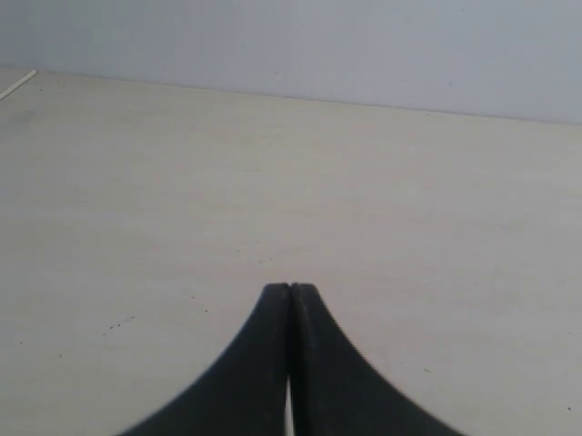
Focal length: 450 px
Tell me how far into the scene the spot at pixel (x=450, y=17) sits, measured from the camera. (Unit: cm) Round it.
~60 cm
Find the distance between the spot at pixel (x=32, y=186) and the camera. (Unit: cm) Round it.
~43 cm
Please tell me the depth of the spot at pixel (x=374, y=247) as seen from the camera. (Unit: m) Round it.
~0.40 m
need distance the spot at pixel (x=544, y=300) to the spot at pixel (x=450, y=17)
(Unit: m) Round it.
~0.40 m
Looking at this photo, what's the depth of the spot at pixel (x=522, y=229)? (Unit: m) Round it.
~0.45 m
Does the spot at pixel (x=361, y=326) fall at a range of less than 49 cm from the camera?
Yes
